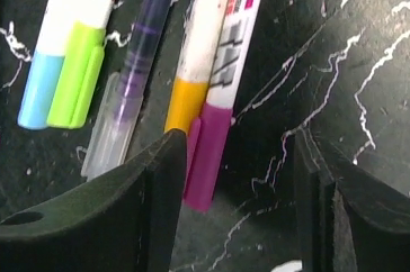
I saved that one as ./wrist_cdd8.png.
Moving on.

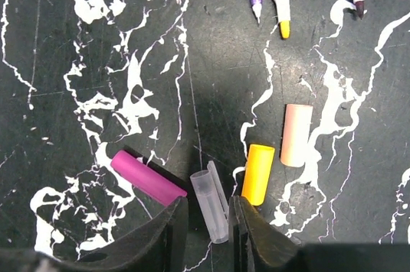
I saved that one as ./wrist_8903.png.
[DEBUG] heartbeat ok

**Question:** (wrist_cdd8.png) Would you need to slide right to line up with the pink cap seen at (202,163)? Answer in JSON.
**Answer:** {"answer": false}

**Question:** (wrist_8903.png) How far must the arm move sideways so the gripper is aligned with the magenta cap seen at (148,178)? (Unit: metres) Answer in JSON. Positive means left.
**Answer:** {"left_m": 0.031}

